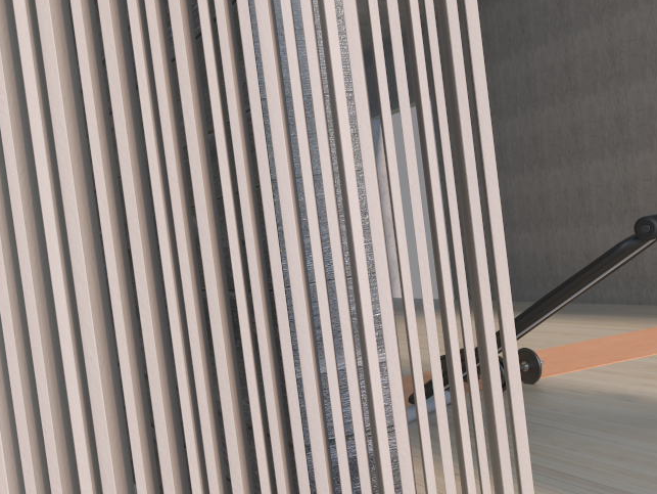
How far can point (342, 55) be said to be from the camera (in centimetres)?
171

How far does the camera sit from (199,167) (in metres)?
1.05

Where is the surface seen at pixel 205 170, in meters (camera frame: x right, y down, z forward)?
(-0.15, -0.09, 1.08)

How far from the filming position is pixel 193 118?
1.05 m

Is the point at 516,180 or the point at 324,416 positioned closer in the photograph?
the point at 324,416

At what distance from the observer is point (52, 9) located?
998mm

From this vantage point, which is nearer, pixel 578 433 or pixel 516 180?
pixel 578 433

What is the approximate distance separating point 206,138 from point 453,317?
0.39 metres

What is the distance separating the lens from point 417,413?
3.88 feet

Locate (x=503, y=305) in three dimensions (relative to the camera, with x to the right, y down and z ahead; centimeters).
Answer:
(23, 8, 122)

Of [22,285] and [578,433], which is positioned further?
[578,433]

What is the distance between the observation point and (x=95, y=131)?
1006 mm

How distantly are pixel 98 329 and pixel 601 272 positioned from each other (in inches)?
103

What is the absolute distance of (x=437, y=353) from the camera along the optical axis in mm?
1175

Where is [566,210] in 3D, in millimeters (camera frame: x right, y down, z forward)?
(1932, -295, 7536)

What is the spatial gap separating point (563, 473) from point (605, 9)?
492 centimetres

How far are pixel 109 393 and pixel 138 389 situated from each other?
0.11 feet

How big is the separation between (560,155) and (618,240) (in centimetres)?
91

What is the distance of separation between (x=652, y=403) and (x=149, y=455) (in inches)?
118

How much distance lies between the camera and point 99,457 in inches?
39.3

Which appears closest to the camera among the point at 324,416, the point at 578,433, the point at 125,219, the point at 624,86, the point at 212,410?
the point at 212,410

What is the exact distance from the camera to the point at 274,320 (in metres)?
1.71

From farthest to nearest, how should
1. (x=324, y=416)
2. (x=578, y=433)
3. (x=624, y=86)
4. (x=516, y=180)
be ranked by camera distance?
(x=516, y=180) → (x=624, y=86) → (x=578, y=433) → (x=324, y=416)
